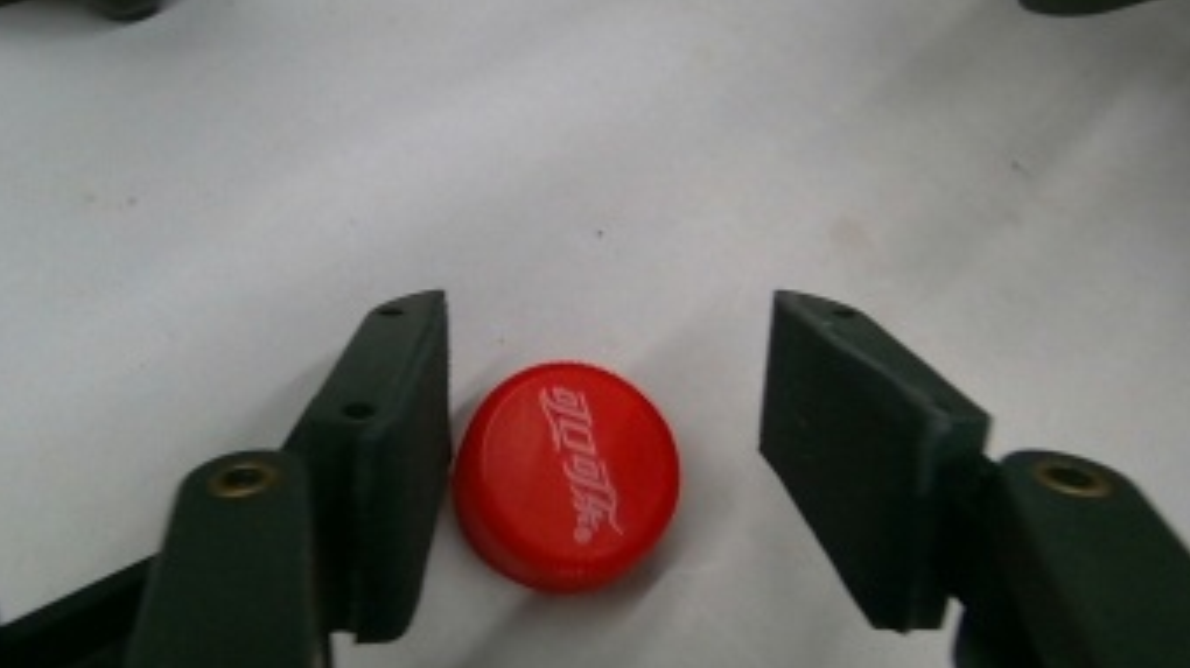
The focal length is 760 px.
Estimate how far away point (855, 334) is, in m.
0.082
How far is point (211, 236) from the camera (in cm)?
11.5
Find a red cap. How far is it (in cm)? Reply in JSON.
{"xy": [568, 459], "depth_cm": 9.2}
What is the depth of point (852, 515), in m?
0.078
